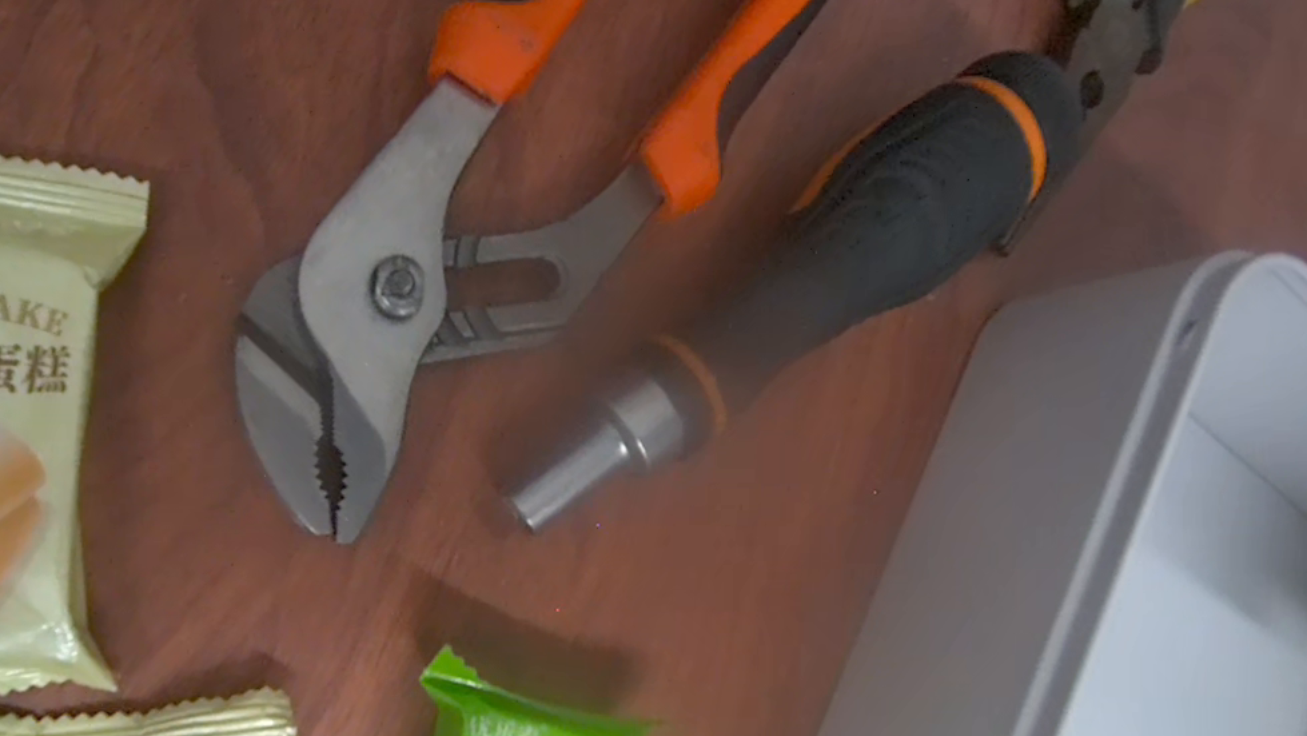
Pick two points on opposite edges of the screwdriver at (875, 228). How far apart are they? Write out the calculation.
Actual span ≈ 13.1 cm
Opposite edges: (586, 419), (1079, 94)
Span in the image = √((1079 − 586)² + (419 − 94)²) = 590 px
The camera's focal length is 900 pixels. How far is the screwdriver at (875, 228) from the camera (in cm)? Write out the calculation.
Distance from the camera = focal length × actual span / span in the image = 900 × 13.1 / 590 = 20.0 cm
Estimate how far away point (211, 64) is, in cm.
16.8
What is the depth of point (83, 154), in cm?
16.1
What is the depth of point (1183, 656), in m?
0.257
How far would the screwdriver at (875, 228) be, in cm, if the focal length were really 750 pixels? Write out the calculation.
Distance from the camera = focal length × actual span / span in the image = 750 × 13.1 / 590 = 16.7 cm
